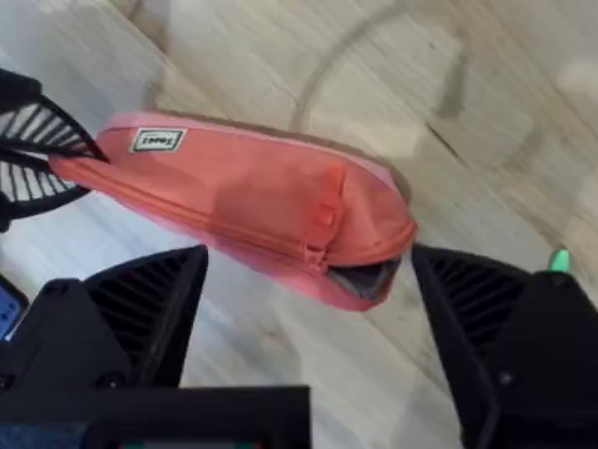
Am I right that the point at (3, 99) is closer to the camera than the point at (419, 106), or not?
Yes.
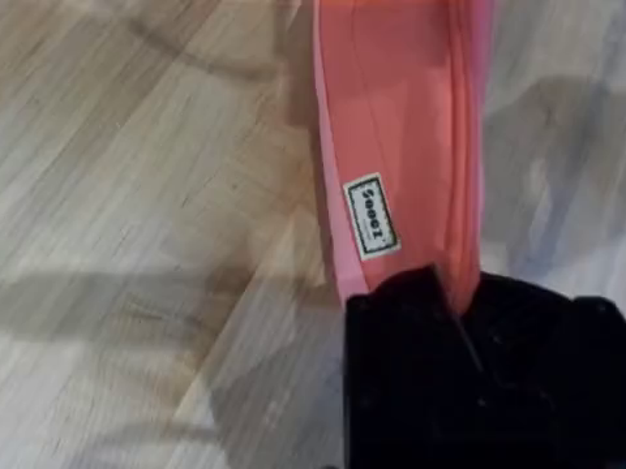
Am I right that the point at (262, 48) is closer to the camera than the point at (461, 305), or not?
No.
